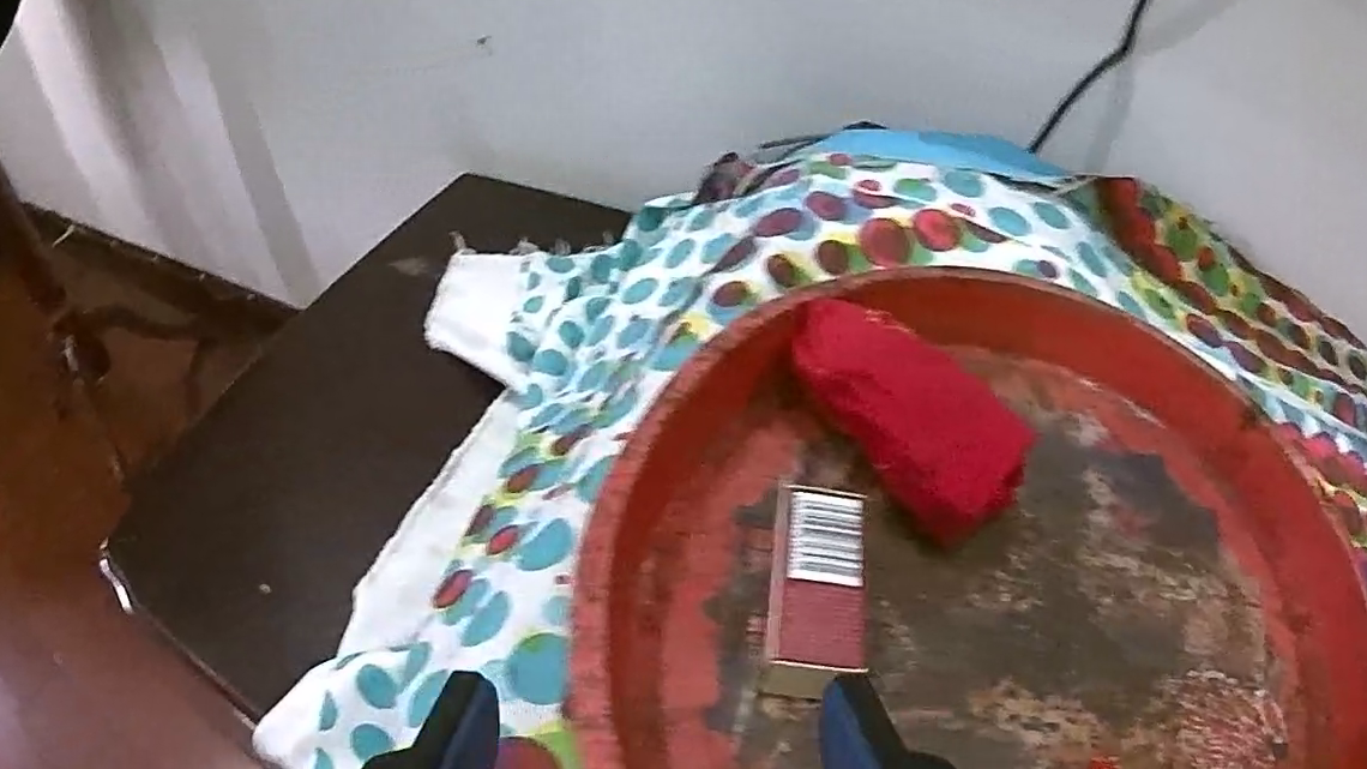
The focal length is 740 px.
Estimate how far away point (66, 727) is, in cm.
78.4
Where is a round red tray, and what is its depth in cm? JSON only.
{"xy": [1164, 605], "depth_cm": 24.1}
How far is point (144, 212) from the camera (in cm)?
111.8
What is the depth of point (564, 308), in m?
0.499
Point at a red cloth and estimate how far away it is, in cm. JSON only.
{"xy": [939, 437], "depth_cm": 23.2}
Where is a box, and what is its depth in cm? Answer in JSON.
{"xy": [819, 605], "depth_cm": 21.3}
